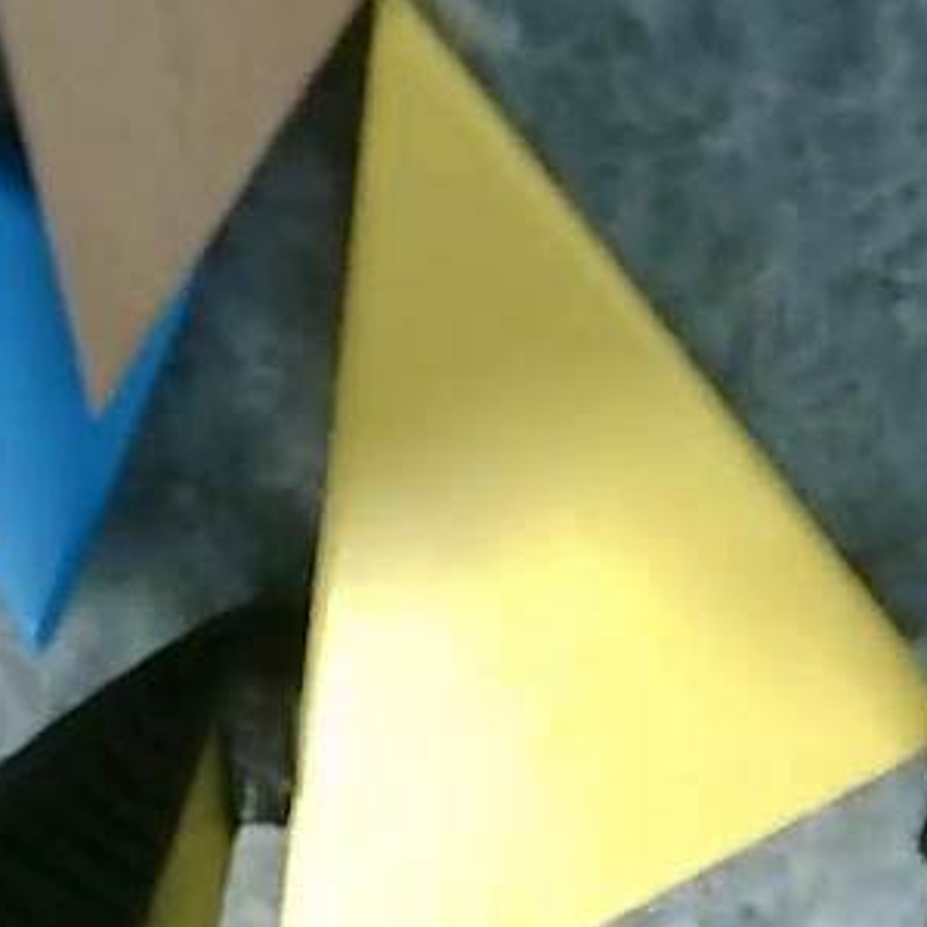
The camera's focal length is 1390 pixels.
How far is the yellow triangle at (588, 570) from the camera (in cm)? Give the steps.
Physical size ≈ 4.2 cm
Edge pixels: (320, 542), (876, 600)
Size in the image = sqrt((876 - 320)^2 + (600 - 542)^2) = 559 px
Distance = focal length * physical size / size in the image = 1390 * 4.2 / 559 = 10.4 cm
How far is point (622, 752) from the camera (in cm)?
11.0
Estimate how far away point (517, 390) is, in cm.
9.7
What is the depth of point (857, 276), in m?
0.10
